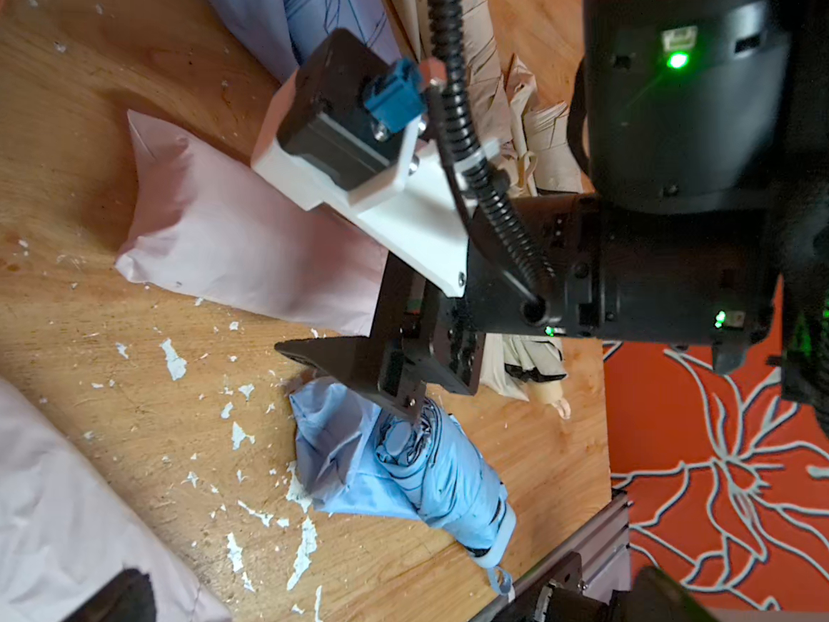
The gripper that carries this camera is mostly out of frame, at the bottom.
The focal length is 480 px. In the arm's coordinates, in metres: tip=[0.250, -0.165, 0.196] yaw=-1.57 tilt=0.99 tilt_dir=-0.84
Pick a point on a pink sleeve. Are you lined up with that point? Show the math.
Pink sleeve: at (237, 238)
Going straight down, the gripper lands at: (115, 485)
Gap right in the picture ≈ 0.039 m
Gap up in the picture ≈ 0.100 m
Picture right, in the arm's axes = (cos(yaw), sin(yaw)) = (cos(-1.57), sin(-1.57)) = (0.001, -1.000)
Picture up, in the arm's axes = (-sin(yaw), cos(yaw)) = (1.000, 0.001)
Move = gap right · picture right + gap up · picture up = 0.039 · (0.001, -1.000) + 0.100 · (1.000, 0.001) = (0.100, -0.039) m
Goal = tip + move = (0.250, -0.165) + (0.100, -0.039) = (0.350, -0.204) m
Length of the move = √(0.100² + (-0.039)²) = 0.107 m
Lined up (within 0.02 m)? 0.107 ≥ 0.02, so no
